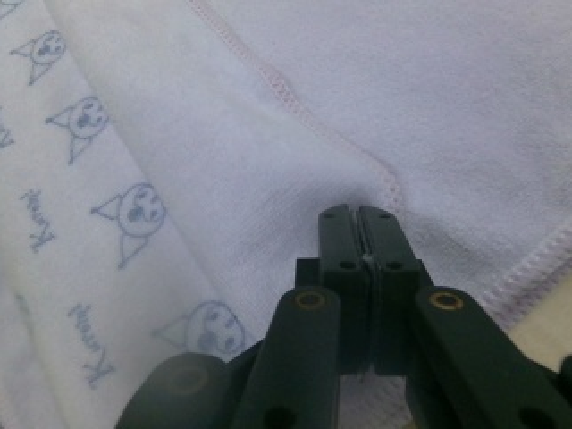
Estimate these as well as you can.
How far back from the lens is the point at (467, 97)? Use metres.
0.120 metres from the camera.

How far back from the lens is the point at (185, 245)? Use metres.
0.123 metres from the camera.

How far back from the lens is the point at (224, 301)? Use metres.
0.108 metres from the camera.

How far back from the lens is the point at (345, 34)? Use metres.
0.151 metres from the camera.

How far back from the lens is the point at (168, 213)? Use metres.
0.131 metres from the camera.

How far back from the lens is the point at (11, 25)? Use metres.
0.202 metres from the camera.

